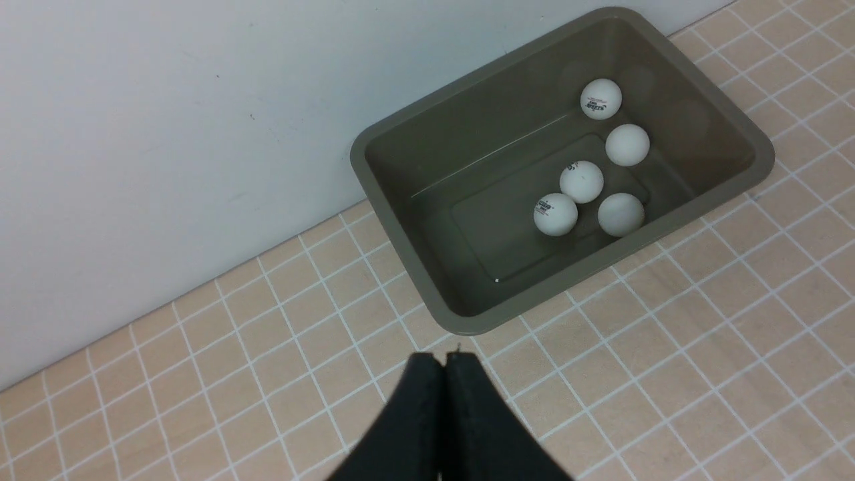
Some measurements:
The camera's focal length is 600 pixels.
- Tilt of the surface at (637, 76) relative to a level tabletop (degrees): 80
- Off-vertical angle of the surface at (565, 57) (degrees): 10
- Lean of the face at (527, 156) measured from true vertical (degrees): 89
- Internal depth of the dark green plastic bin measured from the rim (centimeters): 9
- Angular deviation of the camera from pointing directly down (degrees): 29
